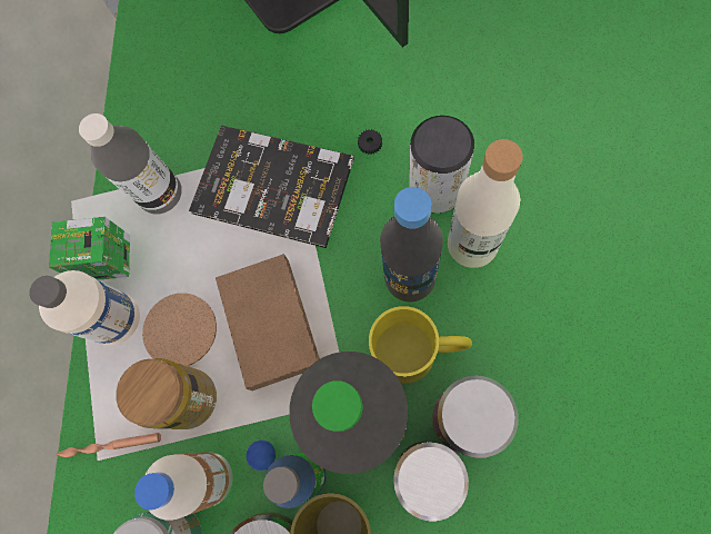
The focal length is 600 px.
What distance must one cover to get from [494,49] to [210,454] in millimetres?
605

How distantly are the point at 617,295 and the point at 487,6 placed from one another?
1.362 feet

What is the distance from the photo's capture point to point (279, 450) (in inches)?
26.12

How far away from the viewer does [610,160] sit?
0.725m

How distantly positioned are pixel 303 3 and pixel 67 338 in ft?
2.619

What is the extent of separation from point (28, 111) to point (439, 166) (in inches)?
32.79

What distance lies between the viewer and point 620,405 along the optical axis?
648 mm

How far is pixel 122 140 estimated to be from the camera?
2.046 ft

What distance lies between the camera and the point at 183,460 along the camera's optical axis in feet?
1.845

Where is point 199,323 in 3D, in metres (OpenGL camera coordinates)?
(-0.184, -0.066, -0.705)

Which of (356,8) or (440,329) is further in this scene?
(356,8)

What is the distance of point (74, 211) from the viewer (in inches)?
30.01

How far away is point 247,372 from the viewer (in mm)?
658

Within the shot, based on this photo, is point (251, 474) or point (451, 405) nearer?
point (451, 405)

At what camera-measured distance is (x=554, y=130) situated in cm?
74.1

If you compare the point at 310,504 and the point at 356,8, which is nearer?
the point at 310,504

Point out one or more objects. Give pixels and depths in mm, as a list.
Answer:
- can (476,417): 551 mm
- gear (370,137): 748 mm
- book (272,186): 739 mm
- box (90,248): 673 mm

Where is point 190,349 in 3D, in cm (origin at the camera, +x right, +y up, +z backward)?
(-19.2, -9.6, -69.7)
